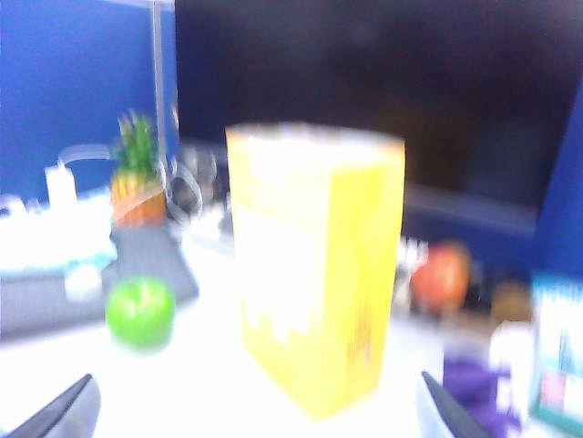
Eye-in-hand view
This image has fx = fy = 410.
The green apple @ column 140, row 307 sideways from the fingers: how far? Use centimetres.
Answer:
Left: 17.8 cm.
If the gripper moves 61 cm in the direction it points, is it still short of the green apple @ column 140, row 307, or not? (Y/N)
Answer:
N.
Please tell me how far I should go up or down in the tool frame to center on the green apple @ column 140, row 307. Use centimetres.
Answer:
Down: 26.0 cm.
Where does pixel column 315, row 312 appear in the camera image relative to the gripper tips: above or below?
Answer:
Above.
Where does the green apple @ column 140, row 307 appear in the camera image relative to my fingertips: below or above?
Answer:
Above.
